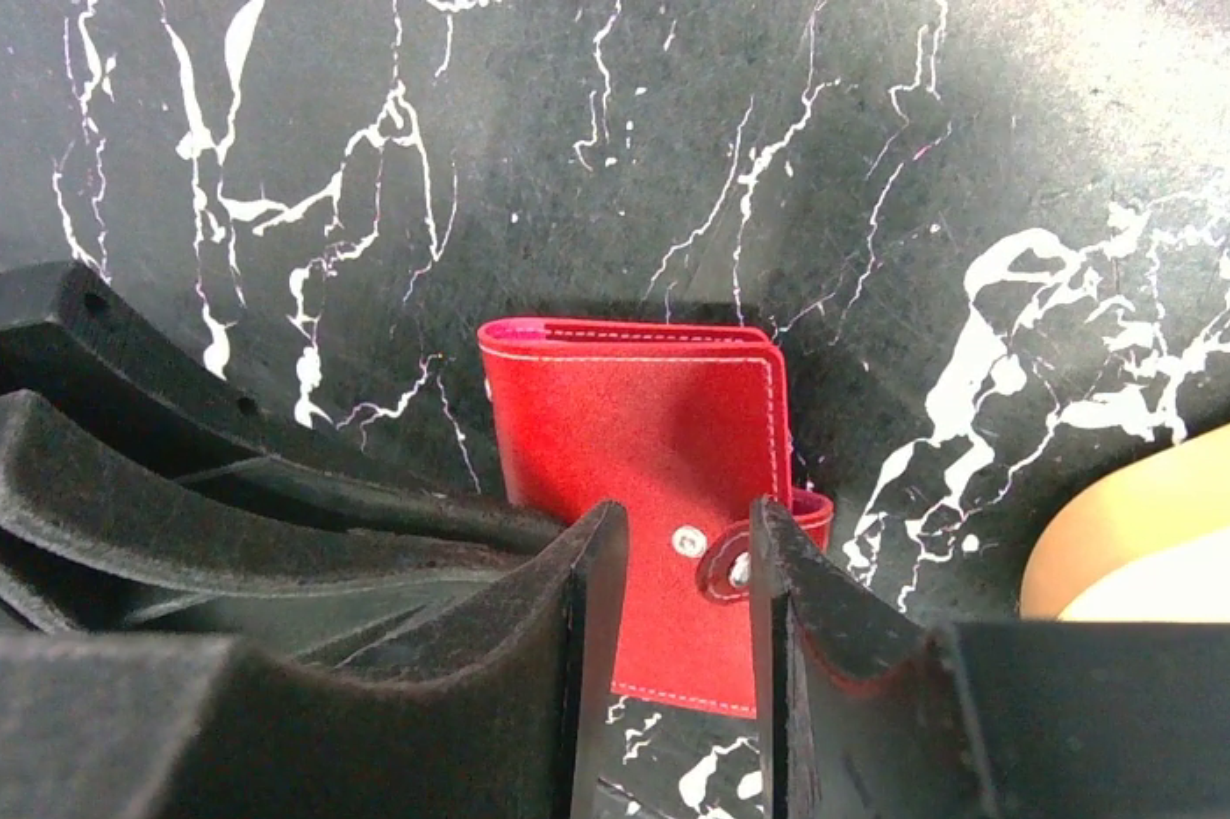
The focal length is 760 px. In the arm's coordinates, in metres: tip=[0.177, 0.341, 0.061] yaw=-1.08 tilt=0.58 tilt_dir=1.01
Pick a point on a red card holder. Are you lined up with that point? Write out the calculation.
Red card holder: pixel (641, 407)
Going straight down, the gripper lands at: (724, 462)
Error right in the picture ≈ -0.020 m
Error up in the picture ≈ 0.012 m
Picture right, in the arm's axes = (cos(yaw), sin(yaw)) = (cos(-1.08), sin(-1.08)) = (0.471, -0.882)
Picture up, in the arm's axes = (-sin(yaw), cos(yaw)) = (0.882, 0.471)
Move = error right × picture right + error up × picture up = -0.020 × (0.471, -0.882) + 0.012 × (0.882, 0.471) = (0.001, 0.023) m
Goal = tip + move = (0.177, 0.341) + (0.001, 0.023) = (0.178, 0.364) m
Length of the move = √(0.001² + 0.023²) = 0.023 m
Lined up (within 0.02 m)? 0.023 ≥ 0.02, so no
